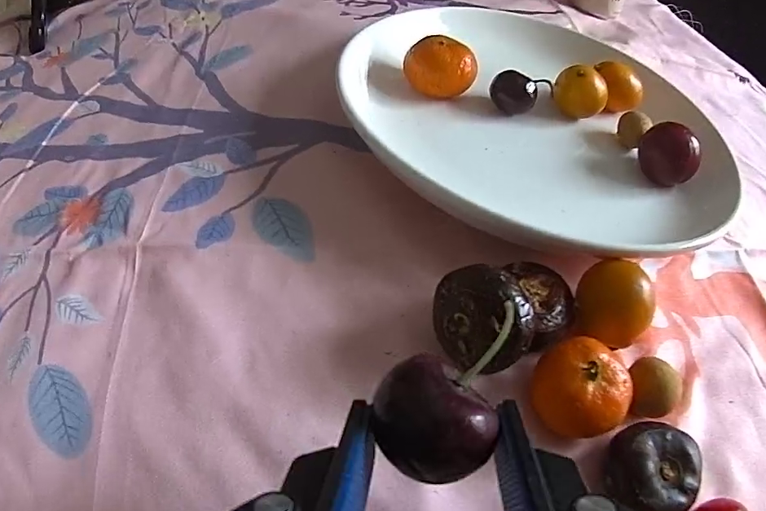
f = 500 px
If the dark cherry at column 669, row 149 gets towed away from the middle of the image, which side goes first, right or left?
Right.

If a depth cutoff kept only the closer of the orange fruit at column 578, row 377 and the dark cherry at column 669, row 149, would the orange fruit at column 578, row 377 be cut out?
No.

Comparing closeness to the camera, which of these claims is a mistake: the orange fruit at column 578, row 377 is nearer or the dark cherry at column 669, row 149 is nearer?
The dark cherry is nearer.

